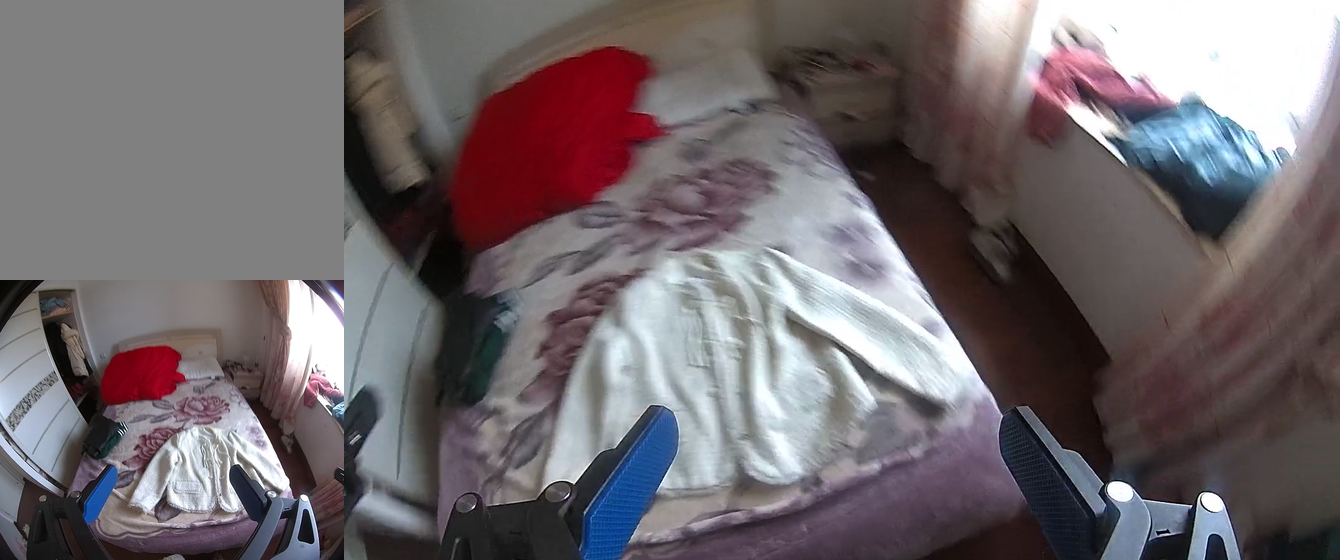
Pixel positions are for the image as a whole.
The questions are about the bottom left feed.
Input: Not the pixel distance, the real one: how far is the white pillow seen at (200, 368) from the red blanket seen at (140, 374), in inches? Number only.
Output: 28.5
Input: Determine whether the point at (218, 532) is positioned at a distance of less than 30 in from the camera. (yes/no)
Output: Yes
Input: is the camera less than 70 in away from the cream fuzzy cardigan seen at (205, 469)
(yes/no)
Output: Yes
